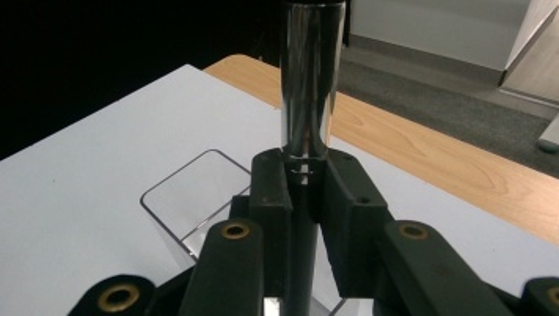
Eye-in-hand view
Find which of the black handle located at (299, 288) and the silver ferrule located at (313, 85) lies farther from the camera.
black handle
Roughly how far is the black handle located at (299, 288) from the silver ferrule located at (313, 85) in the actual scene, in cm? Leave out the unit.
6.3
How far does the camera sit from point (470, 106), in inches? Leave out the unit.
58.4
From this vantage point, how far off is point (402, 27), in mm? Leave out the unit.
1702
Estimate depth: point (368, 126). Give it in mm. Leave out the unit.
427
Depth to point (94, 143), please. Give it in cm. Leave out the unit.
41.6
